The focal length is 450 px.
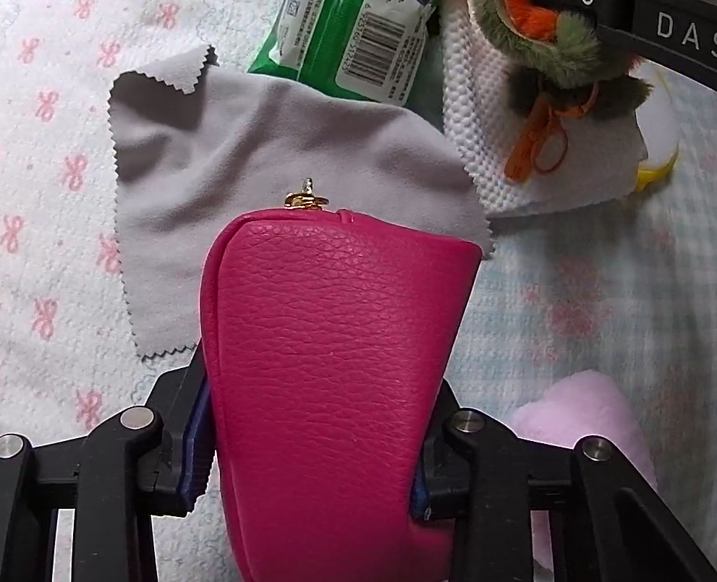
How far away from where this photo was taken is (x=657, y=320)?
216 millimetres

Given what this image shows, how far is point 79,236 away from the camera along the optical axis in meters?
0.151

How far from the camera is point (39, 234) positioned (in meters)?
0.146

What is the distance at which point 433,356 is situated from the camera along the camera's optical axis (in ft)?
0.296

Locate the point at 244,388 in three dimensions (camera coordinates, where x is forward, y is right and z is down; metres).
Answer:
(0.088, -0.023, 0.020)

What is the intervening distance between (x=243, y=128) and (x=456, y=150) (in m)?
0.093

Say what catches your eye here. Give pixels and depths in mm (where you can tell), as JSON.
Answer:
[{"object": "grey cloth", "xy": [247, 151], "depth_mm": 172}, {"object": "pink leather pouch", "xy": [333, 397], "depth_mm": 86}, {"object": "pale pink plush", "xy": [579, 426]}]

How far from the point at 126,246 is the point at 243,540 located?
119mm

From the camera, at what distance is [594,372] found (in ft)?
0.624

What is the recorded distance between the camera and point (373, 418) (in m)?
0.085

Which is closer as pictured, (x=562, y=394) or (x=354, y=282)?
(x=354, y=282)

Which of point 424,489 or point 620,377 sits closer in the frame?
point 424,489

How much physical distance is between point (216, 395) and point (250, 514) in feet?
0.091

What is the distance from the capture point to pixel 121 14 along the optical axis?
169 millimetres

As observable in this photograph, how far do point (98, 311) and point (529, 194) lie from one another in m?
0.186

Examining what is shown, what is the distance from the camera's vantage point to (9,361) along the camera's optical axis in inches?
5.30

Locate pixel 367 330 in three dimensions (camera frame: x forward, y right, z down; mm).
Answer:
(88, 2, 8)

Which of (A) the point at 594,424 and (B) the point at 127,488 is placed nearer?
(B) the point at 127,488
